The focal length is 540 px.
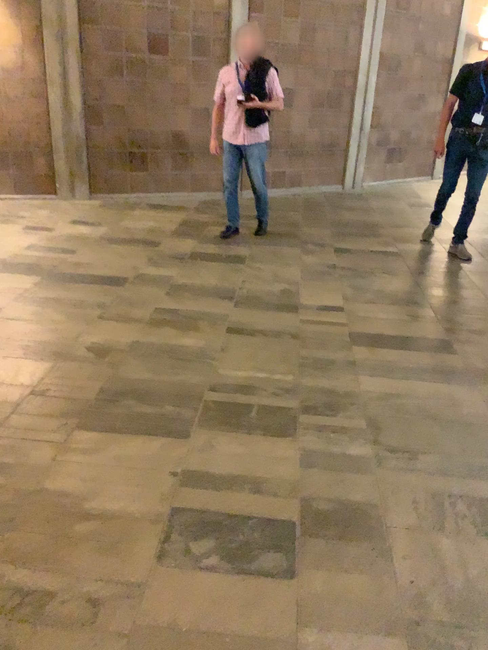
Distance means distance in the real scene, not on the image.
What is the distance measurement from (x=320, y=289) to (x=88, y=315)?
167 centimetres

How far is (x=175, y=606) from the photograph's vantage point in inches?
61.3

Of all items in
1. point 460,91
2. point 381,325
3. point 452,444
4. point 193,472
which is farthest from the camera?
point 460,91

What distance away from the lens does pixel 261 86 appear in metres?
4.71

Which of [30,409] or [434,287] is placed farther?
[434,287]

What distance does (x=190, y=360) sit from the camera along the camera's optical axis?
9.62ft

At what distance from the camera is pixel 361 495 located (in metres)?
2.02

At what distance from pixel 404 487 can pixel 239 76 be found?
3889 millimetres

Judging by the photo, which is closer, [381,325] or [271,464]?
[271,464]

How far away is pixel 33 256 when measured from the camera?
14.5 feet

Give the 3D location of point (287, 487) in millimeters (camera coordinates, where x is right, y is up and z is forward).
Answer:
(167, -641, 2045)

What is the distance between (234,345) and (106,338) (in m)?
0.74

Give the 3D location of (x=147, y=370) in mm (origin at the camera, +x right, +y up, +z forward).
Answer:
(-496, -274, 2807)

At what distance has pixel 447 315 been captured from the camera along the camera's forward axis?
368 centimetres

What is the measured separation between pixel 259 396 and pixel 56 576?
1251mm

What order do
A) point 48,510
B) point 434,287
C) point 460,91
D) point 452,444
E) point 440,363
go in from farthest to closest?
point 460,91
point 434,287
point 440,363
point 452,444
point 48,510

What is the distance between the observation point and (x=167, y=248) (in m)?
4.75

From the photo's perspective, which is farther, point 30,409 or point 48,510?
point 30,409

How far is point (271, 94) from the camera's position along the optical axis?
4.74 metres

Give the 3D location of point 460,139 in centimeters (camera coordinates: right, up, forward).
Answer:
(189, 155, 472)

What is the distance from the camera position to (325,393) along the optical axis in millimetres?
2678

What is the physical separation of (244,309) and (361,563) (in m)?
2.09

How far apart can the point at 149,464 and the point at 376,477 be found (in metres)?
0.89
